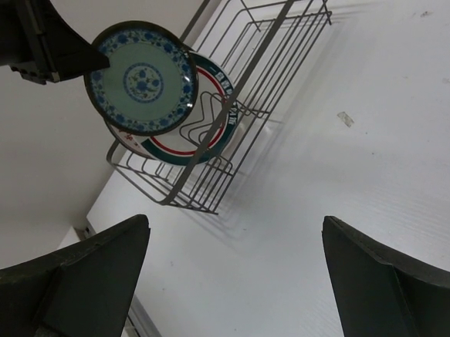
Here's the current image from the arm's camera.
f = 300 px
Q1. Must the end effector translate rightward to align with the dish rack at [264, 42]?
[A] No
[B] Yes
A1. B

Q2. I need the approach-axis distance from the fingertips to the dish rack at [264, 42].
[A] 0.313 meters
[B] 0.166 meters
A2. A

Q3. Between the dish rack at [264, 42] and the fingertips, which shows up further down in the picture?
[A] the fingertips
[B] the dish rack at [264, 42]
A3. A

